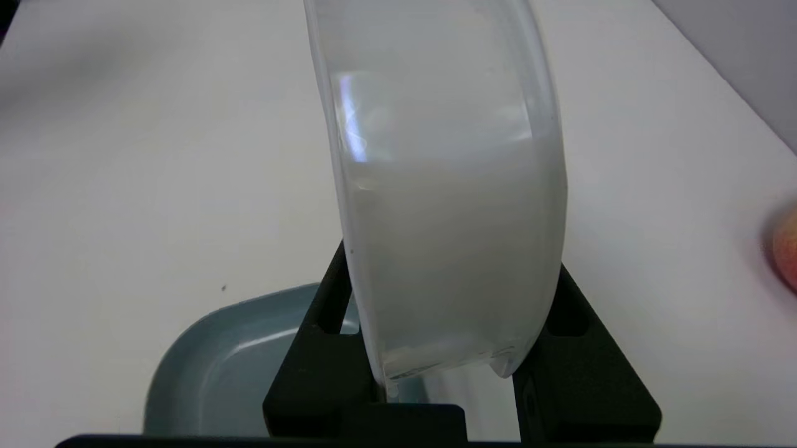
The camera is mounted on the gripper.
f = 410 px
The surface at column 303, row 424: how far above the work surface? 16.4 centimeters
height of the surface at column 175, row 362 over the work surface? 2.3 centimeters
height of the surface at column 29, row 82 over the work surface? 0.0 centimeters
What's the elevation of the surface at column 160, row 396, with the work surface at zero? 2.2 centimeters
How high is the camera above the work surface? 23.4 centimeters
